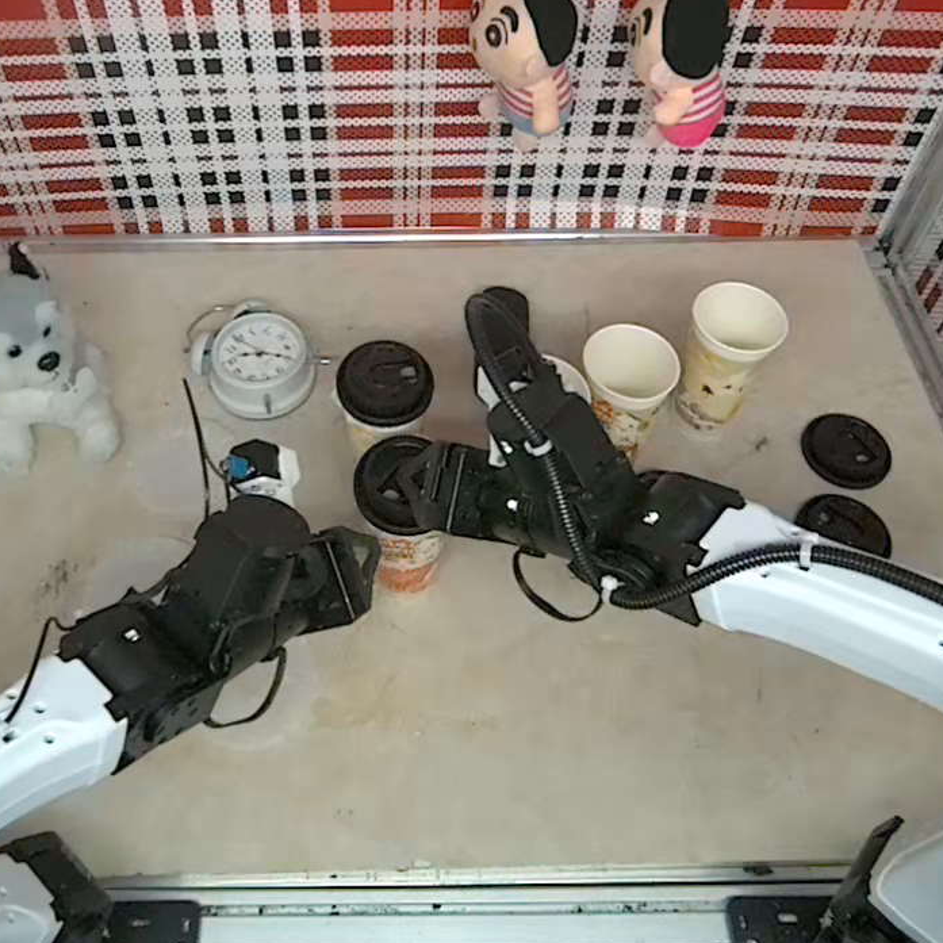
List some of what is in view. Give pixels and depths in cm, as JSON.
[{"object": "white twin-bell alarm clock", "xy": [253, 361], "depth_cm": 107.1}, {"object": "hanging doll pink shirt", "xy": [679, 42], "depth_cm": 95.9}, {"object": "hanging boy doll striped shirt", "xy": [526, 25], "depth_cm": 92.6}]
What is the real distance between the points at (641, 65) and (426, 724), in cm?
64.3
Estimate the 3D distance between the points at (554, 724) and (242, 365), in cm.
47.5
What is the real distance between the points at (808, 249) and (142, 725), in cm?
101.3
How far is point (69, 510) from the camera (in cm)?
100.6
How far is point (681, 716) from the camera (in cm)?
87.3
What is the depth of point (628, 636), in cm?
90.9
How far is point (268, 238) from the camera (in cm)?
131.1
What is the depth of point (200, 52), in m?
1.08
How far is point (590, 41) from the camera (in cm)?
107.4
